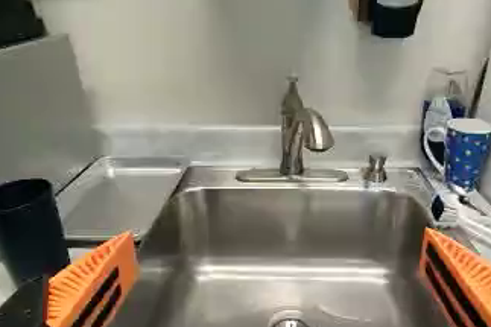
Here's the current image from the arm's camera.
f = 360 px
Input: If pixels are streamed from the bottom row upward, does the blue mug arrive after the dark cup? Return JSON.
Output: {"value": "yes"}
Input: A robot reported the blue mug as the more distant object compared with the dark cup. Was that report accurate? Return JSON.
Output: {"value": "yes"}
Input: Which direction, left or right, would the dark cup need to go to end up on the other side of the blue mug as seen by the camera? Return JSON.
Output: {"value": "right"}
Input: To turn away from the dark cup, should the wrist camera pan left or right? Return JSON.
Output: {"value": "right"}
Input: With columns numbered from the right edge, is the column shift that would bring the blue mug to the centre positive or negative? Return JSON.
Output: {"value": "positive"}
